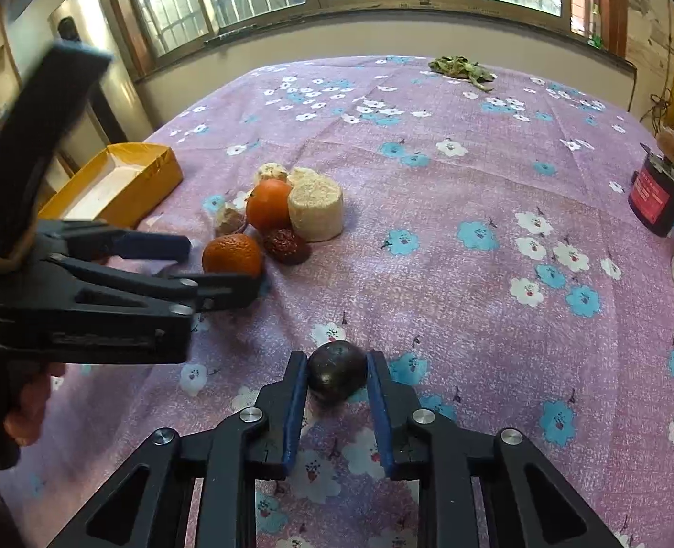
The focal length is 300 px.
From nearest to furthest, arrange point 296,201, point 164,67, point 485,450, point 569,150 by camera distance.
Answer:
1. point 485,450
2. point 296,201
3. point 569,150
4. point 164,67

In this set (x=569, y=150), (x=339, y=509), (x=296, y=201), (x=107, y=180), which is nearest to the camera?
(x=339, y=509)

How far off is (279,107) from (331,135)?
155 millimetres

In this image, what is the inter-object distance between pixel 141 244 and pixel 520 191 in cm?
26.9

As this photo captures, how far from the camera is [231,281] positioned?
0.449ft

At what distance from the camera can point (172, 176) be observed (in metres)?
0.26

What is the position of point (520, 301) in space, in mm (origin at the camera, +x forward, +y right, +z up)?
(133, 97, -14)

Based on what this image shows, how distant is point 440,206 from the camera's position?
18.3cm

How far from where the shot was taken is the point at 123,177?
0.32 meters

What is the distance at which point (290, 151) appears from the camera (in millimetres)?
251

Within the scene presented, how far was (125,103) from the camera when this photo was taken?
1226 millimetres

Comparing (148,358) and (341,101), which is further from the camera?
(341,101)

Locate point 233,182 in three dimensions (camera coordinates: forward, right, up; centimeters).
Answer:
(24.2, -9.1, 8.2)

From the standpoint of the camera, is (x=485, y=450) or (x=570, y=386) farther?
(x=570, y=386)

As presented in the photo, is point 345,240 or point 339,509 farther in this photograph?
point 345,240

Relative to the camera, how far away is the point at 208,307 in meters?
0.12

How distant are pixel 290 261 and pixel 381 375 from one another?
0.09m

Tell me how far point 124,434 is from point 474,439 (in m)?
0.17

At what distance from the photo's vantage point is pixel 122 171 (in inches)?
13.31

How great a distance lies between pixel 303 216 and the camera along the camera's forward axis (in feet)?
0.53

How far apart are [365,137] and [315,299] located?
0.18 metres

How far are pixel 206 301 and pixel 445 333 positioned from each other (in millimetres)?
110

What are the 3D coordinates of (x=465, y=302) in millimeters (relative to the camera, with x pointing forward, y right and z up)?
(139, 65, -14)
